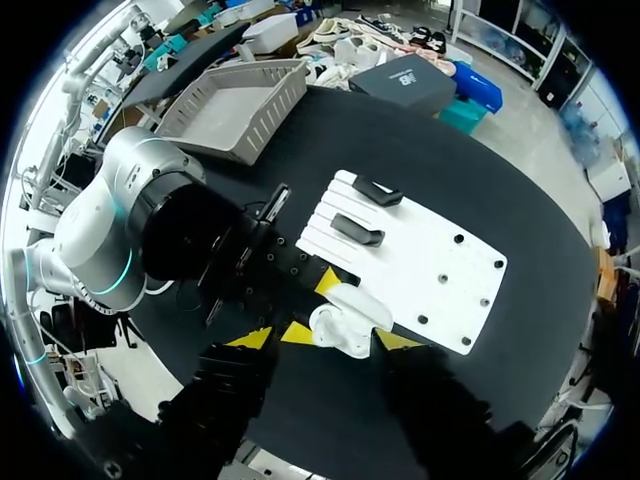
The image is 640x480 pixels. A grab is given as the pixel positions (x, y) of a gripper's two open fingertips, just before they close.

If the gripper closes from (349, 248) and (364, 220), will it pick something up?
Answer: Yes

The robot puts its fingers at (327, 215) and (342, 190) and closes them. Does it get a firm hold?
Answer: No

